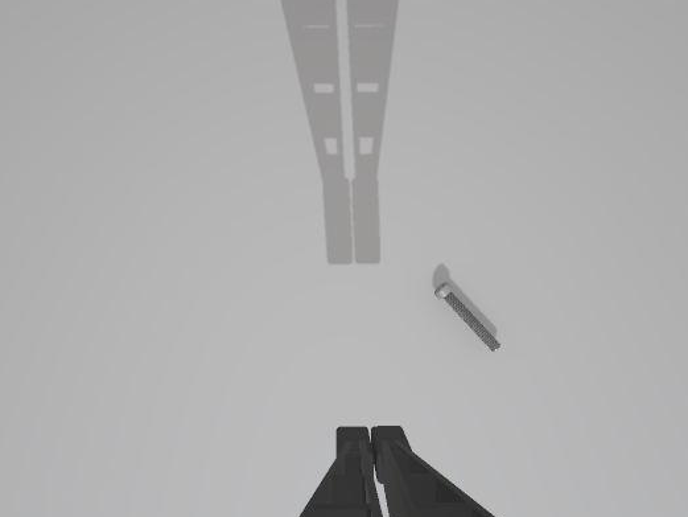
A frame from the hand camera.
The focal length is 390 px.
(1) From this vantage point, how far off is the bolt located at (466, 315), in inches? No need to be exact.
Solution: 7 in.
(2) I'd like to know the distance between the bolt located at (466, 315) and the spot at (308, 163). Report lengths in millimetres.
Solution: 95 mm.
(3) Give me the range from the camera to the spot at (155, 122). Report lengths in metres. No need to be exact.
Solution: 0.17 m.
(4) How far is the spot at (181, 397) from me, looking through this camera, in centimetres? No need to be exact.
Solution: 17 cm.
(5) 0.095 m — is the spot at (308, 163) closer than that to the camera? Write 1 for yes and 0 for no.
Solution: 0
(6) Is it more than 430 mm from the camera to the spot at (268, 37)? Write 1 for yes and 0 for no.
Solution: 0
